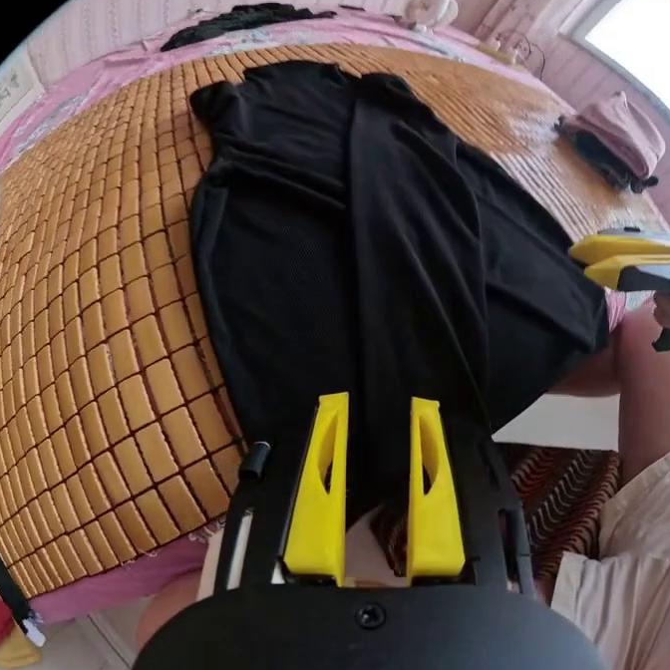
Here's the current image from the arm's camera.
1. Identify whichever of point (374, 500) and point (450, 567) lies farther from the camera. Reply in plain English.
I'd go with point (374, 500).
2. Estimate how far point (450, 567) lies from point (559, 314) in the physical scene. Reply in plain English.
About 356 mm.
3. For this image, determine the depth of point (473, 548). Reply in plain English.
49 mm, roughly.
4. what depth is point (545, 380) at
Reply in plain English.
Its depth is about 283 mm.
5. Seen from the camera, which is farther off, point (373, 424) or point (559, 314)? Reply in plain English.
Point (559, 314) is deeper.
